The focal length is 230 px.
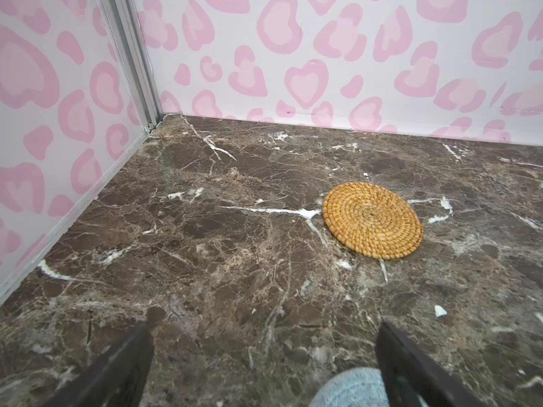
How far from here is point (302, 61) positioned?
384 millimetres

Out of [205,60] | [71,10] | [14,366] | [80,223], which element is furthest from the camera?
[205,60]

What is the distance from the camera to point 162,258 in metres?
0.224

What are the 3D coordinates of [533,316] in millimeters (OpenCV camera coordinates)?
(220, 88, 205)

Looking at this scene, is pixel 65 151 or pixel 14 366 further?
pixel 65 151

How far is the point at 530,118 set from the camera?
40.8 cm

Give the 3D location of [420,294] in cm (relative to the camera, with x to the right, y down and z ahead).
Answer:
(13.2, 7.5, 21.3)

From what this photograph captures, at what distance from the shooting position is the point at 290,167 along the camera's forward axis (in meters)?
0.332

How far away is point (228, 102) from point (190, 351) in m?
0.388

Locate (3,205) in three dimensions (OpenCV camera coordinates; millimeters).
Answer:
(-287, 2, 238)

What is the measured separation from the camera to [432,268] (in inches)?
9.09

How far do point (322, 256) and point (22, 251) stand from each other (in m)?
0.343

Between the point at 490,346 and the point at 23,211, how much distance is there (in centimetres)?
47.1

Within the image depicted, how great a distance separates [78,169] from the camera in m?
0.323

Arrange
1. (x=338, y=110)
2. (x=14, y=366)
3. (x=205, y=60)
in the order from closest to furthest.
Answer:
1. (x=14, y=366)
2. (x=205, y=60)
3. (x=338, y=110)

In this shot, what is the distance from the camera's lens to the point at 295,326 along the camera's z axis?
19.0cm

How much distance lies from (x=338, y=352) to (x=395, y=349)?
0.112 metres

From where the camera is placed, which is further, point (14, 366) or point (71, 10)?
point (71, 10)

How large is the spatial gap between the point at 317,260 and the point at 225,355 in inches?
4.37

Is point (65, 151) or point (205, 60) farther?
point (205, 60)

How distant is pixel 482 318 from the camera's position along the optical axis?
201 mm

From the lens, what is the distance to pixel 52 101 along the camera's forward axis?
0.910 ft

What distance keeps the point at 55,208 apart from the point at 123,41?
0.852ft
